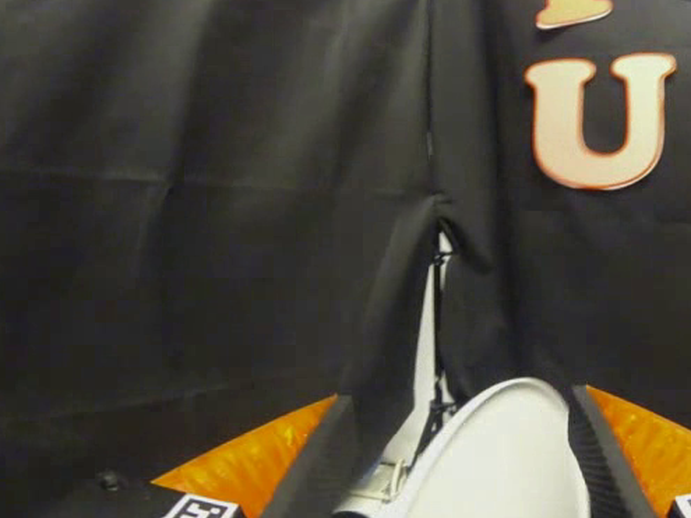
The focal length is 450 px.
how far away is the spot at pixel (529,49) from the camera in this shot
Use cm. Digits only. 86
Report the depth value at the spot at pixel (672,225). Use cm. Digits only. 70
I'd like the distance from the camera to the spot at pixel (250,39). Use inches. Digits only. 27
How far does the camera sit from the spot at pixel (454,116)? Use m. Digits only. 1.01
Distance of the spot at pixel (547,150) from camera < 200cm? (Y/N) Y
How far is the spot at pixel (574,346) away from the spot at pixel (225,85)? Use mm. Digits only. 931
